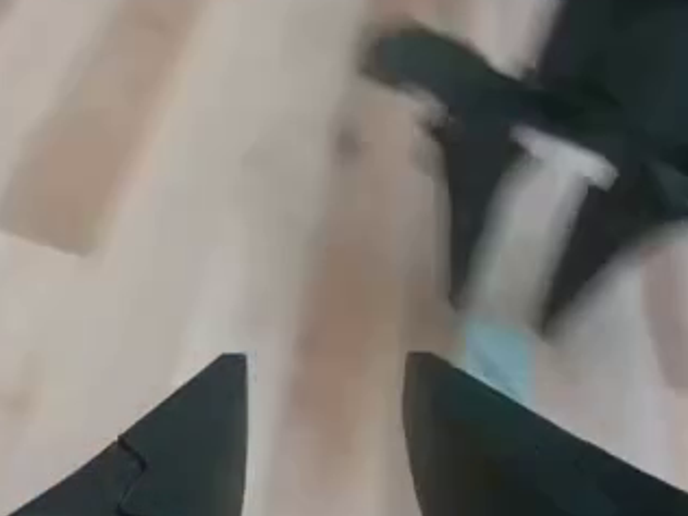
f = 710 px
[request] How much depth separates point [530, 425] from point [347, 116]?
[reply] 0.305 metres
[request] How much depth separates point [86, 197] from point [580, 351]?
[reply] 0.049 metres
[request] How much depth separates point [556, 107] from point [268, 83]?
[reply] 0.100 metres
